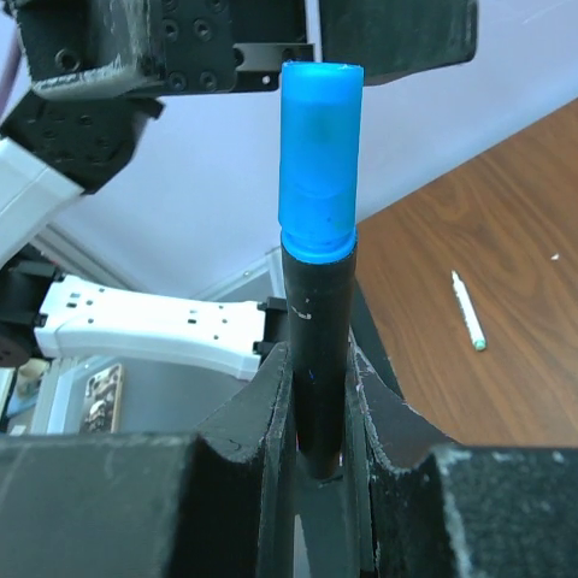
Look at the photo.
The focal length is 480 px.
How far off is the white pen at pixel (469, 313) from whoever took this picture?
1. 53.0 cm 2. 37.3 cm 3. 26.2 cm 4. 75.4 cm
1

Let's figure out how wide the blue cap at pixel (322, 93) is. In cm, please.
1.4 cm

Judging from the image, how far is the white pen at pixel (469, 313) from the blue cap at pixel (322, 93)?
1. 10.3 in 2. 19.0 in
2

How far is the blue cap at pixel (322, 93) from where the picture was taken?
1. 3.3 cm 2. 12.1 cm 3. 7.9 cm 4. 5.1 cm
3

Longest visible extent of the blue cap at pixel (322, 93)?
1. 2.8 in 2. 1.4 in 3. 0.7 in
2

